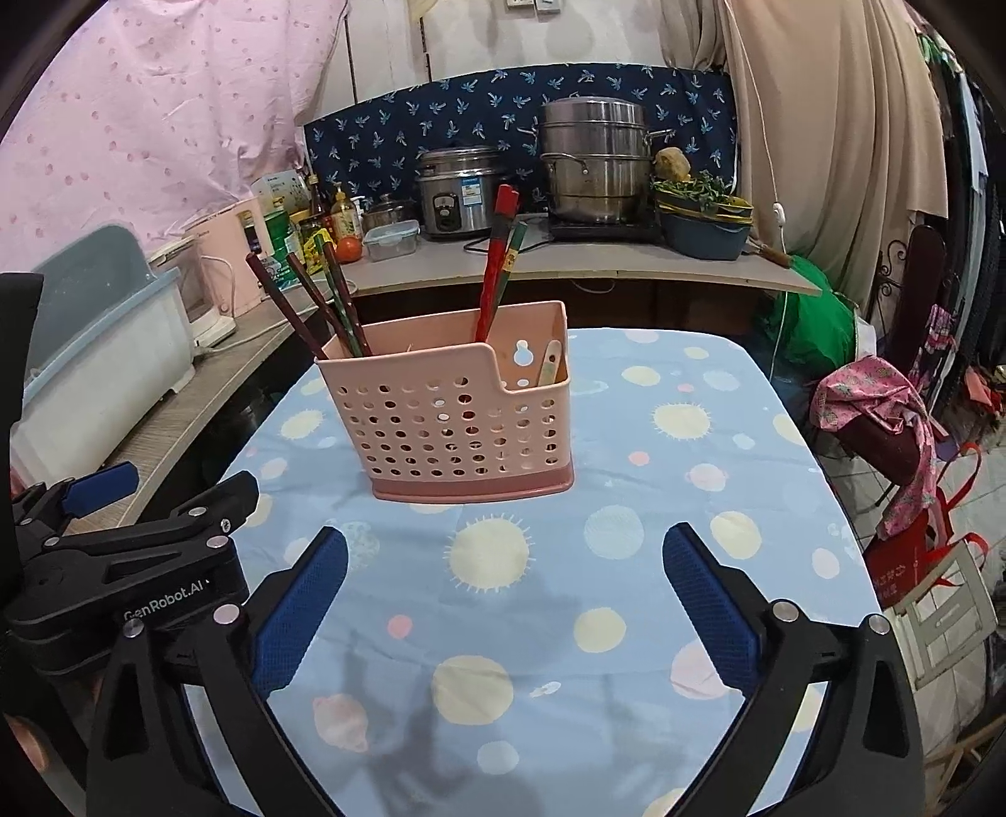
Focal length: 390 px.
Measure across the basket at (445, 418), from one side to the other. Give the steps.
Actual size ~ 16.0 cm
Edges: (438, 314), (459, 502)
Size in pixels = sqrt((459 - 438)**2 + (502 - 314)**2) = 189 px
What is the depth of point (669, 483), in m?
0.316
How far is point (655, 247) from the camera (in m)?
0.807
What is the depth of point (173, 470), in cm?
57.3
